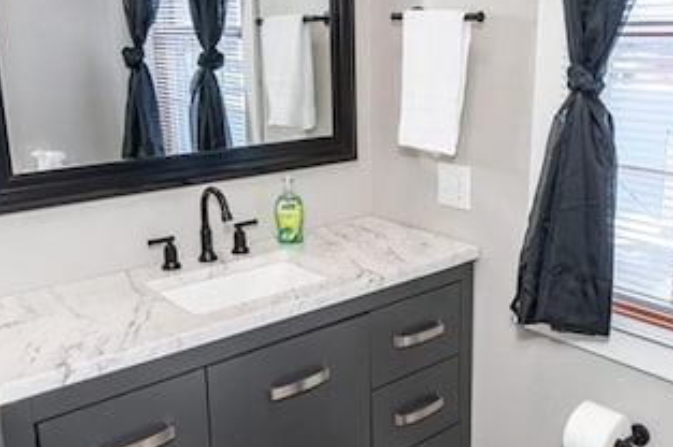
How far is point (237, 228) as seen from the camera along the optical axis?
208 cm

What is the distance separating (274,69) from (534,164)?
33.1 inches

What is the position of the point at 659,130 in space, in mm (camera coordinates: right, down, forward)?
(758, -220, 1564)

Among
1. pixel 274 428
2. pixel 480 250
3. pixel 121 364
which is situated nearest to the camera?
pixel 121 364

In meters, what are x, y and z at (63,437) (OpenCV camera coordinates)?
(-0.53, 0.41, 1.40)

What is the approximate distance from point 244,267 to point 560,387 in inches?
37.7

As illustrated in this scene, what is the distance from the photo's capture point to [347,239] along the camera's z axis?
2195mm

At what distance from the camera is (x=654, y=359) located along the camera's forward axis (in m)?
1.63

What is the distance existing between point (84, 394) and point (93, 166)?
658mm

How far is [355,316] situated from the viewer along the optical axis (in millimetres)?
1817

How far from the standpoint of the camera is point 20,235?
1.79 m

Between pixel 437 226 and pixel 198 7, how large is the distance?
38.0 inches

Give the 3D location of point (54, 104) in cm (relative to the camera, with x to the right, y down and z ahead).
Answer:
(-69, -30, 177)

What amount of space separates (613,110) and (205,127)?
112 cm

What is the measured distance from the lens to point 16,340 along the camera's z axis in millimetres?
1519

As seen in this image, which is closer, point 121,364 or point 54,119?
point 121,364

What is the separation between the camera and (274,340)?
166 cm

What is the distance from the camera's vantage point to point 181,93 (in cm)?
196

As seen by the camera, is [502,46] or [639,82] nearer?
[639,82]

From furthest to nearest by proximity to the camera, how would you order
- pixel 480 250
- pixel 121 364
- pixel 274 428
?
1. pixel 480 250
2. pixel 274 428
3. pixel 121 364

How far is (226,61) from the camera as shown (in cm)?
202

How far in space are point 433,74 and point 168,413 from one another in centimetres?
116

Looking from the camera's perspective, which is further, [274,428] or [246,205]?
[246,205]
